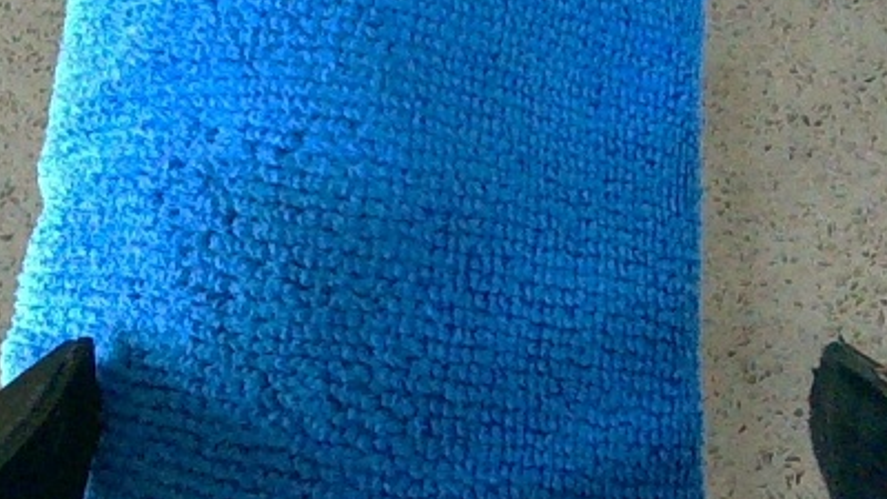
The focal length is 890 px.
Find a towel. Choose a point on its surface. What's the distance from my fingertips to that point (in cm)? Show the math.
Where the fingertips would meet: at (442, 377), depth ≈ 10.2 cm
Towel: at (369, 156), depth ≈ 9.7 cm
Ahead = object depth - fingertip depth = 9.7 - 10.2 = -0.5 cm
Right of the fingertips ≈ -0.8 cm
Down from the fingertips ≈ -2.5 cm
Total distance = sqrt(ahead^2 + right^2 + down^2) = sqrt((-0.5)^2 + (-0.8)^2 + (-2.5)^2) = 2.7 cm
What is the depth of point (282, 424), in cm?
9.1
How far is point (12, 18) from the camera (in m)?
0.306
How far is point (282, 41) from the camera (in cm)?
10.1
